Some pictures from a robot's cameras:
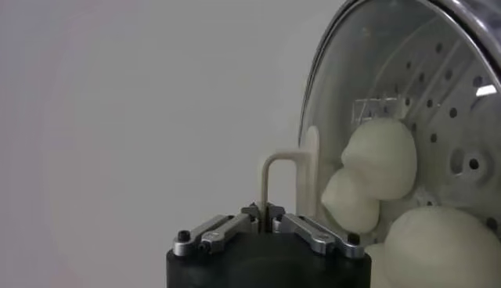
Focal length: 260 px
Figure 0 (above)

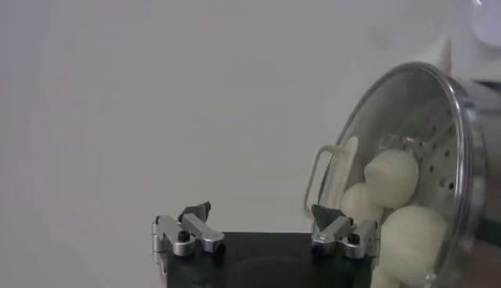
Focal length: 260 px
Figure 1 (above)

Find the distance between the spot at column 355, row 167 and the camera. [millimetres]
398
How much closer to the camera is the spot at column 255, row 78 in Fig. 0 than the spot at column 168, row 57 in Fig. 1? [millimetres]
119
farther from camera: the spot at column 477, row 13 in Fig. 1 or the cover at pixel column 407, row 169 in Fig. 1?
spot at column 477, row 13 in Fig. 1
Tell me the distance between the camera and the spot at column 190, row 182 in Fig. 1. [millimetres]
611
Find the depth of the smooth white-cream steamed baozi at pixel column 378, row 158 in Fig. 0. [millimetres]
211
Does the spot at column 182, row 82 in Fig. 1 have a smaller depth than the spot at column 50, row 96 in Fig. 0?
no
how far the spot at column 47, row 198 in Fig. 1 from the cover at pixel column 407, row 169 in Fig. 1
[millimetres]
747
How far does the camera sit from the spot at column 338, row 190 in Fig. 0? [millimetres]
283
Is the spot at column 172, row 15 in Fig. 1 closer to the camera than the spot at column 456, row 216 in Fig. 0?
no
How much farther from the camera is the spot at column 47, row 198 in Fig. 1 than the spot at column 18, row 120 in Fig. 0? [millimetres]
140
